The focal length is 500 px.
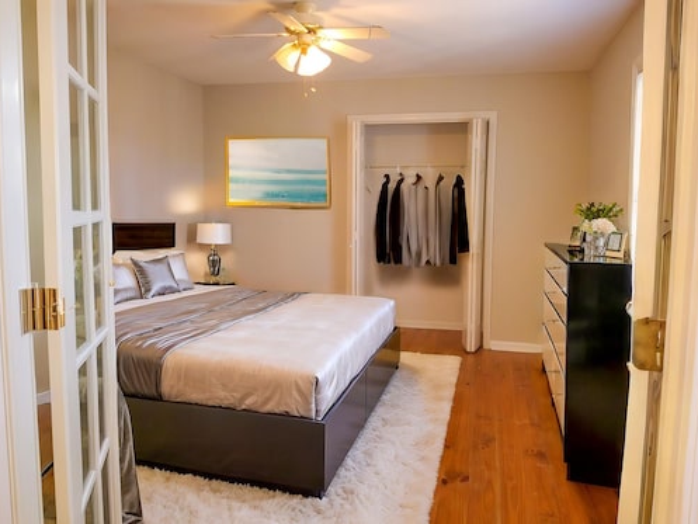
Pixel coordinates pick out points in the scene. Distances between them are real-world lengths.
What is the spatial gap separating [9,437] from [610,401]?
2.33m

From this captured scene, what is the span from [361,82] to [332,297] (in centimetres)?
229

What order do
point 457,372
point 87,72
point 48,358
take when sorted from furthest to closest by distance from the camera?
point 457,372 > point 87,72 > point 48,358

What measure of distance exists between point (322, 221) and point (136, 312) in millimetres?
2415

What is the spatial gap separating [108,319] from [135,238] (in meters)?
3.24

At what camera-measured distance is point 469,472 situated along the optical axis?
2444mm

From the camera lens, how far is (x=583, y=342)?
2363 mm

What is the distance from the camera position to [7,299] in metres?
0.92

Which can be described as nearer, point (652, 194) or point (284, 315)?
point (652, 194)

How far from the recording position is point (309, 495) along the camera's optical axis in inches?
87.9

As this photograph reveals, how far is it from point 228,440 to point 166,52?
3.34 m

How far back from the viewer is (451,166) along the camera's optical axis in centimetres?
513

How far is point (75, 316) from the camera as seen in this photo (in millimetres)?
1175

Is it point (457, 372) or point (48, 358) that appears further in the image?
point (457, 372)

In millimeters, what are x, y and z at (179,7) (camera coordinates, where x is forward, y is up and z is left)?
(3249, 1626, 1084)

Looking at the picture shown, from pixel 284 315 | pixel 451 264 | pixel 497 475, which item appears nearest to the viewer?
pixel 497 475

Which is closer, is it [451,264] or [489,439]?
[489,439]

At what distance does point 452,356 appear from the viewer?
4448 millimetres

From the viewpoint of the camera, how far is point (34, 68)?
1072 millimetres

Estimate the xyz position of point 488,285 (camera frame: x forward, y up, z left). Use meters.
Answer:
(4.75, -0.23, -1.33)

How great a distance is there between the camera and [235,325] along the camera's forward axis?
9.72ft

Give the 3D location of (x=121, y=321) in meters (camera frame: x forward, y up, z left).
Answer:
(2.95, -0.34, 1.31)

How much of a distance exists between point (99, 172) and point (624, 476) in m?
1.44
